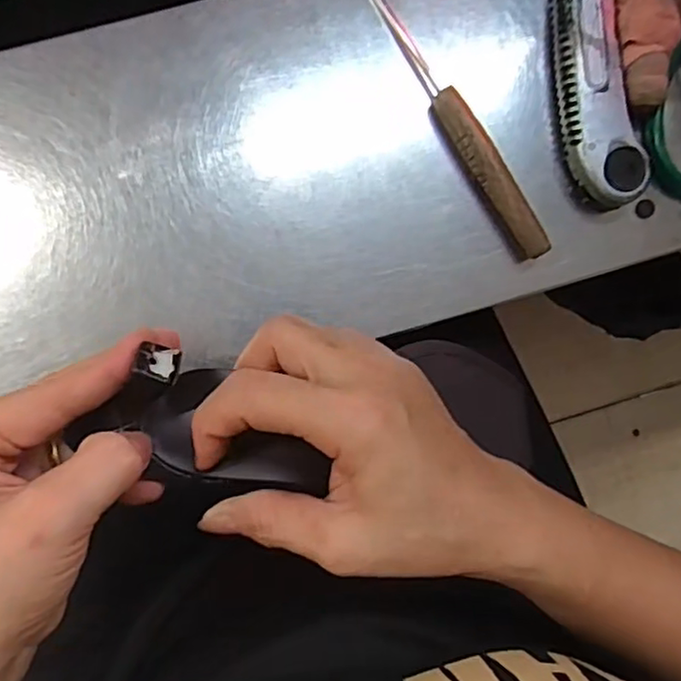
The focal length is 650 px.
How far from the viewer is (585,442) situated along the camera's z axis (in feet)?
4.224

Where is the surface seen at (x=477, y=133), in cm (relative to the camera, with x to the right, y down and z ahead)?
(7.2, -10.8, 35.2)

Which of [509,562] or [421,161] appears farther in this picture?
[421,161]

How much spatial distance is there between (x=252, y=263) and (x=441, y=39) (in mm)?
159

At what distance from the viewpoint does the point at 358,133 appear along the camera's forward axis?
1.184 feet

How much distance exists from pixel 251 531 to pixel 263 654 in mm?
63

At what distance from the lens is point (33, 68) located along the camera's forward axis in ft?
1.123

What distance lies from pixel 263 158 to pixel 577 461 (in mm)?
1129

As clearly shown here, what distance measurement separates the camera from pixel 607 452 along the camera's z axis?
1.270m

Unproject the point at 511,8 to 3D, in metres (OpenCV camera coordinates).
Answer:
(0.093, -0.182, 0.374)

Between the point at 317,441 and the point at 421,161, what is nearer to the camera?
the point at 317,441

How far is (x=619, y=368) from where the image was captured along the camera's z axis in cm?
128.1

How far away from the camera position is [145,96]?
347 mm

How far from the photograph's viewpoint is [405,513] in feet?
0.754

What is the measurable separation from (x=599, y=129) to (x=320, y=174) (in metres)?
0.149

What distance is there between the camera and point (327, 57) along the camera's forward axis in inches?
14.23

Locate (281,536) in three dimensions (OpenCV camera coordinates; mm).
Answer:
(-23, 75, 245)

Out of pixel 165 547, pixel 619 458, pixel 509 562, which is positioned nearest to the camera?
pixel 509 562

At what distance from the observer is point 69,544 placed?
0.698 feet

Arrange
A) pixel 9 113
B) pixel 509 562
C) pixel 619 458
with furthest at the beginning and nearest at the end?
1. pixel 619 458
2. pixel 9 113
3. pixel 509 562

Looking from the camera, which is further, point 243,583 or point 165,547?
point 165,547

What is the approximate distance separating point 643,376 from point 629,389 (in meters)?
0.038

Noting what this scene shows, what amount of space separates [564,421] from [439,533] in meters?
1.148
